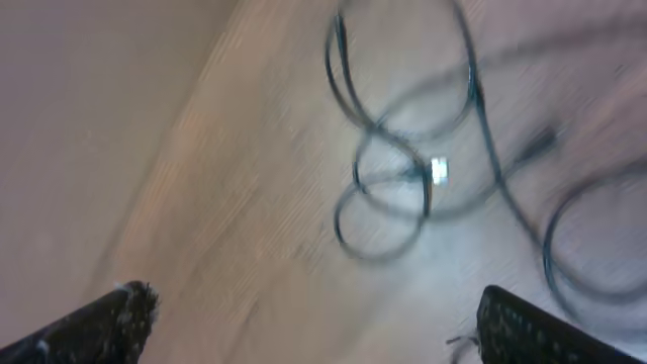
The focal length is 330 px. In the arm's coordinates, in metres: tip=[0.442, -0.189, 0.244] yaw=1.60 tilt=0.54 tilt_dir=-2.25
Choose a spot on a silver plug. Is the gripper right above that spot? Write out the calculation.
Silver plug: pixel (437, 171)
Spot straight below the gripper: (427, 196)
Gap right in the picture ≈ 0.008 m
Gap up in the picture ≈ 0.025 m
Picture right, in the arm's axes = (cos(yaw), sin(yaw)) = (cos(1.60), sin(1.60)) = (-0.029, 1.000)
Picture up, in the arm's axes = (-sin(yaw), cos(yaw)) = (-1.000, -0.029)
Move = gap right · picture right + gap up · picture up = 0.008 · (-0.029, 1.000) + 0.025 · (-1.000, -0.029) = (-0.025, 0.007) m
Target = tip + move = (0.442, -0.189) + (-0.025, 0.007) = (0.417, -0.182) m
Distance to move = √((-0.025)² + 0.007²) = 0.026 m
Lined up (within 0.02 m)? 0.026 ≥ 0.02, so no
